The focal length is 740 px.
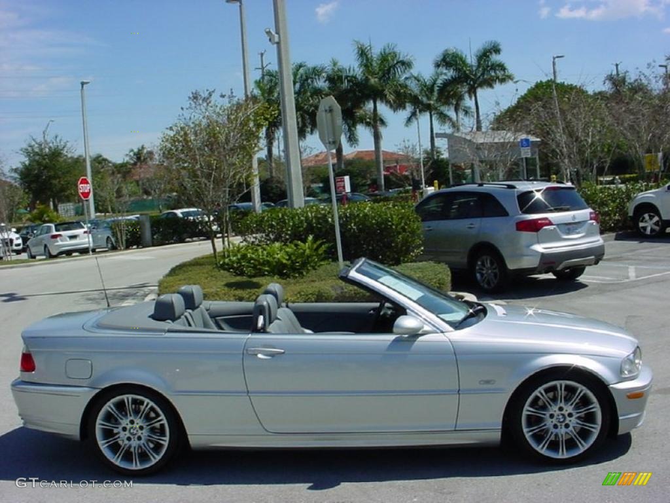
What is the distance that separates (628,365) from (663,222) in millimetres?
14878

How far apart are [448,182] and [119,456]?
5044 cm

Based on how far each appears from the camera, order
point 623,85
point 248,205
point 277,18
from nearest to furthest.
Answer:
point 277,18 < point 623,85 < point 248,205

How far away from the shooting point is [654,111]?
25.4m

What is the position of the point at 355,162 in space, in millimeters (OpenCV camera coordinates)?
(1865, -8022, 67188)

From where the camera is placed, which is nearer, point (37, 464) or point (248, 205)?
point (37, 464)

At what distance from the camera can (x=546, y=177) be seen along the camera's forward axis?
47219mm

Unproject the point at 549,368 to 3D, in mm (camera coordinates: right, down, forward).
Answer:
(1373, 746, 4742)

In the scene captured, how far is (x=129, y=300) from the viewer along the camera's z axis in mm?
13602

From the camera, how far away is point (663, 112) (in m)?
25.0

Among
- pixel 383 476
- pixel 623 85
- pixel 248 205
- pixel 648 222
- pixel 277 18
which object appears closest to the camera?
pixel 383 476

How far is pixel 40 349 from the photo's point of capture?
5070 millimetres

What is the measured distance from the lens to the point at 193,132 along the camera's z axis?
13.3 metres

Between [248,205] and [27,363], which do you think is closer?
[27,363]

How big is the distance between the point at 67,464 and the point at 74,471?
7.4 inches

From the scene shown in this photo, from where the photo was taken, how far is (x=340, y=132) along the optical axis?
1101 centimetres

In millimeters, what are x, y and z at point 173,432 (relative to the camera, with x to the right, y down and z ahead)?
(-1068, 1198, 4918)

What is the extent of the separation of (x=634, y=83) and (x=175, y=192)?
72.3ft

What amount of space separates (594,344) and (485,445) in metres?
0.97

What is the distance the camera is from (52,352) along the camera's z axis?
5.04m

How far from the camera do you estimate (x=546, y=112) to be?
98.0 feet

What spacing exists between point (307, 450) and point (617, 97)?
95.7 ft
